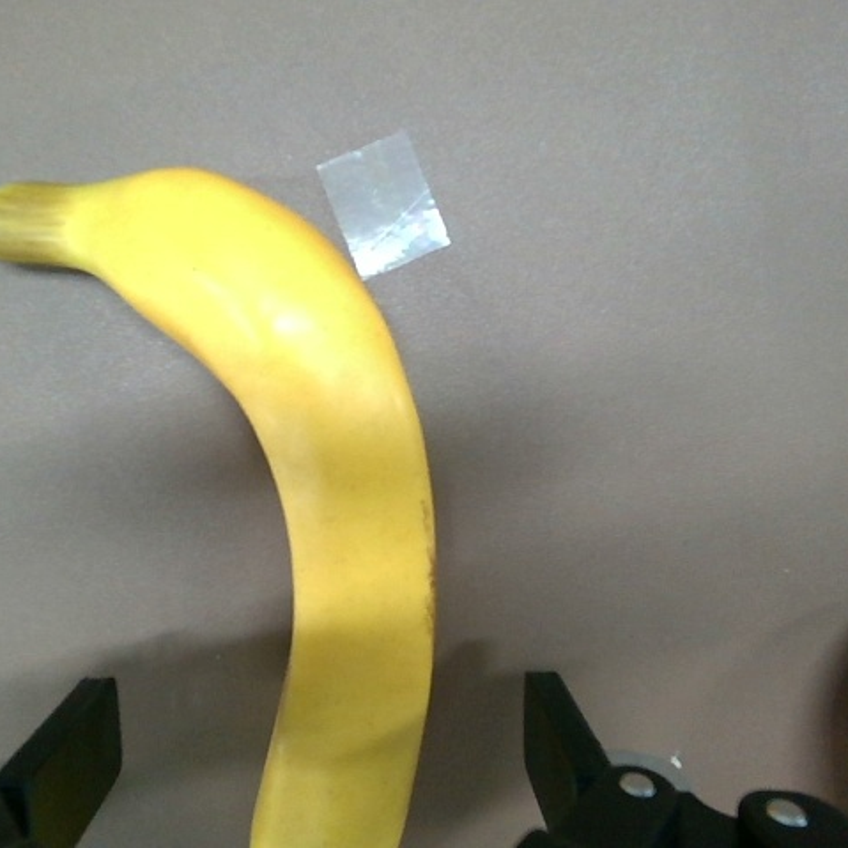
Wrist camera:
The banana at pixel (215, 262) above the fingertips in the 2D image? yes
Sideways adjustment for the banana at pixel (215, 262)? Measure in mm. 20mm left
